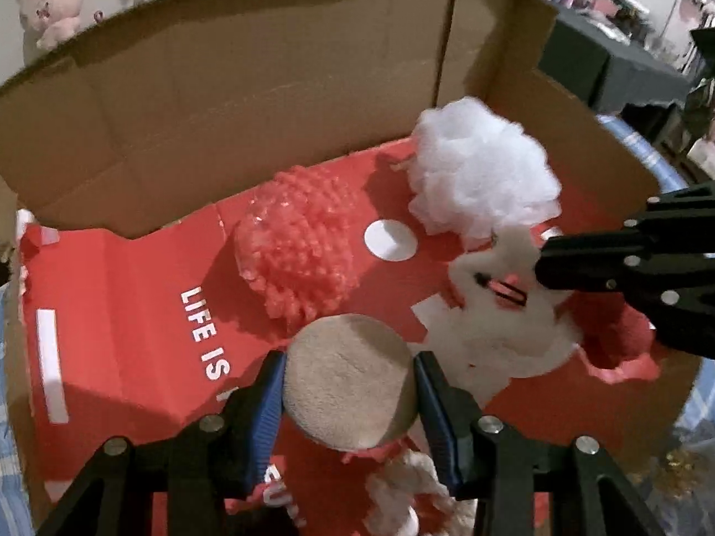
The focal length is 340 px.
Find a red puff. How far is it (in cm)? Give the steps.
Pixel: (292, 238)
Opposite edges: (235, 250), (349, 246)
Apparent size = sqrt((349 - 235)^2 + (250 - 246)^2) = 114 px
Real size: about 5.0 cm
Depth = focal length * real size / apparent size = 340 * 5.0 / 114 = 14.9 cm
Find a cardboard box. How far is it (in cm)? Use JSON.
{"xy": [178, 103], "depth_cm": 14.2}
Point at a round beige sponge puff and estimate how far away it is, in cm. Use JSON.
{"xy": [350, 391], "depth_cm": 10.4}
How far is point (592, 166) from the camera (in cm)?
19.1
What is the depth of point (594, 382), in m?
0.16
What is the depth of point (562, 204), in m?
0.22
